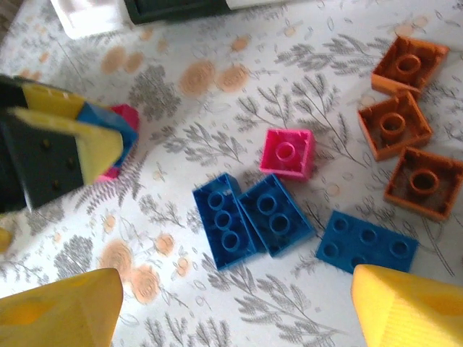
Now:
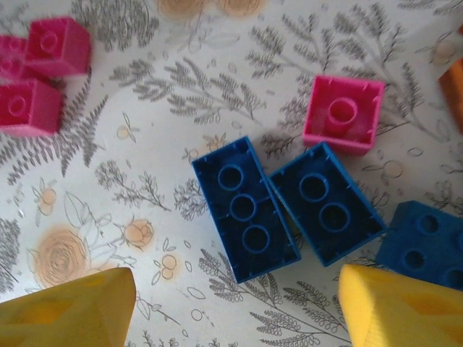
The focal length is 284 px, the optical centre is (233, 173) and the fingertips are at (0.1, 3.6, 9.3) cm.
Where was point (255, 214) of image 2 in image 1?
[230, 224]
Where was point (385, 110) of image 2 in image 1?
[327, 147]
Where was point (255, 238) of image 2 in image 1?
[230, 241]
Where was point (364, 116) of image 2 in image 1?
[300, 154]
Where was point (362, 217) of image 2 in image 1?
[298, 223]
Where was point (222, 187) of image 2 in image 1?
[211, 208]
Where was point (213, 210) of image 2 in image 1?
[205, 223]
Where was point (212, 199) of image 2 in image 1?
[204, 216]
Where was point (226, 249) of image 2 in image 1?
[211, 249]
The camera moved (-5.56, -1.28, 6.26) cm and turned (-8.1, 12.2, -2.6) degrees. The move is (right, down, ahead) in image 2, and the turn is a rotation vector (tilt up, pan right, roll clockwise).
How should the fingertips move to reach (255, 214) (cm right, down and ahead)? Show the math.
Same point in image 1: (230, 224)
Lens distortion: small
With the camera's turn undone = (230, 224) rotated by (8.1, -12.2, 2.6) degrees = (167, 182)
Disparity in x = 167 − 255 = -88 px
Pixels from centre = 167 − 233 = -66 px
Depth = (focal length × move right − pixels from centre × move ahead) / disparity = (284 × (-5.56) − (-66) × 6.26) / (-88) = (-1579.04 − (-413.16)) / (-88) = -1165.88 / (-88) = 13.2 cm
Right of the camera = (x − centre x) × depth / focal length = (255 − 233) × 13.2 / 284 = 1.0 cm
Down from the camera = (y − centre y) × depth / focal length = (214 − 173) × 13.2 / 284 = 1.9 cm
From the fingertips = (right, down, depth) − fingertips = (1.0, 1.9, 13.2) − (0.1, 3.6, 9.3) = (0.9, -1.7, 3.9) cm
Between the fingers? no
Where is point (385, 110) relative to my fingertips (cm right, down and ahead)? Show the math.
Same point in image 1: (327, 147)
Lens distortion: small
With the camera's turn undone = (327, 147) rotated by (8.1, -12.2, 2.6) degrees = (267, 111)
Disparity in x = 267 − 385 = -118 px
Pixels from centre = 267 − 233 = 34 px
Depth = (focal length × move right − pixels from centre × move ahead) / disparity = (284 × (-5.56) − 34 × 6.26) / (-118) = (-1579.04 − 212.84) / (-118) = -1791.88 / (-118) = 15.2 cm
Right of the camera ≈ 8.3 cm
Down from the camera ≈ -3.4 cm
From the fingertips = (right, down, depth) − fingertips = (8.3, -3.4, 15.2) − (0.1, 3.6, 9.3) = (8.2, -7.0, 5.9) cm
Between the fingers? no
